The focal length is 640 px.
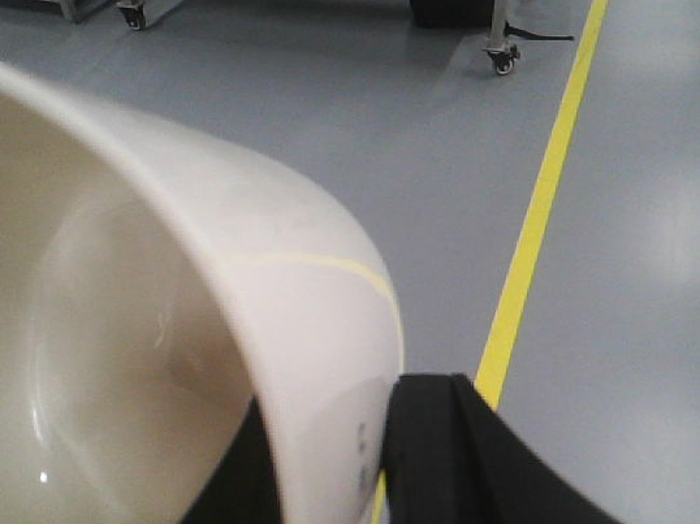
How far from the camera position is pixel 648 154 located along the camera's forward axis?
1741mm

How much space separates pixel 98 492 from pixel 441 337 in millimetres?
1203

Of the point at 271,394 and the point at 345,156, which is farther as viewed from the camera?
the point at 345,156

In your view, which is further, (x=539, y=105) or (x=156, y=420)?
(x=539, y=105)

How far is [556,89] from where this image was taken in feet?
6.545

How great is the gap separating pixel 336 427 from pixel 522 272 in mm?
1421

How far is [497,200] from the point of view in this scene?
1.633 m

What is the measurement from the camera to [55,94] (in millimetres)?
93

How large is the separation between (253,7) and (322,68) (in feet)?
1.936

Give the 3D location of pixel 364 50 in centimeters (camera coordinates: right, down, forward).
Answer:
(5.2, -74.4, 223.8)

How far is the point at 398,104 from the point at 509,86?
36.0 cm

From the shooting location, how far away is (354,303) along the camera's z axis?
10.9 cm

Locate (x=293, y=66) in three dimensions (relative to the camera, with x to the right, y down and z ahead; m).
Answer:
(-0.193, -0.666, 2.184)

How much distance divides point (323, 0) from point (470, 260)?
1.531 metres

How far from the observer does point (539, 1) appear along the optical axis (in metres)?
2.429

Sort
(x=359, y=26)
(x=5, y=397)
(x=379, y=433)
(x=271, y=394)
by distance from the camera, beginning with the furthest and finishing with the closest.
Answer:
(x=359, y=26) > (x=5, y=397) > (x=379, y=433) > (x=271, y=394)

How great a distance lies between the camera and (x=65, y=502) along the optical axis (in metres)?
0.160

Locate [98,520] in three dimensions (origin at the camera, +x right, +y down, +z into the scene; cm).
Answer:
(-6.1, 6.3, 16.0)

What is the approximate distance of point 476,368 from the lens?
128.3 cm

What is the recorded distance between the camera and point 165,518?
0.530 ft

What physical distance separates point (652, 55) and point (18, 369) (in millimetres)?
2337

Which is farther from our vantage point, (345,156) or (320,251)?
(345,156)

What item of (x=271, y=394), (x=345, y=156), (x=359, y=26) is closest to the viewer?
(x=271, y=394)
